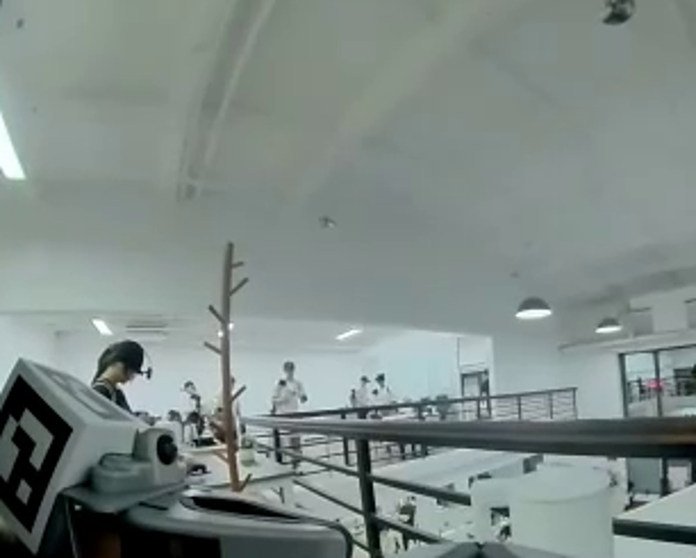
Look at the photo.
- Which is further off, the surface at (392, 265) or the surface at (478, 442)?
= surface at (392, 265)
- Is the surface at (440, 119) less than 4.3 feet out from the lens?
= No
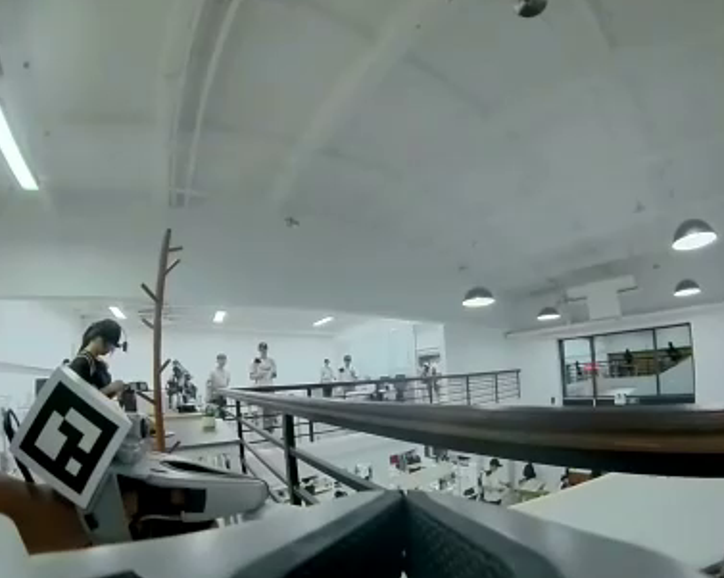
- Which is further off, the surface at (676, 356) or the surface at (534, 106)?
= surface at (676, 356)
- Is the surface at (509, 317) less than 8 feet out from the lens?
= No
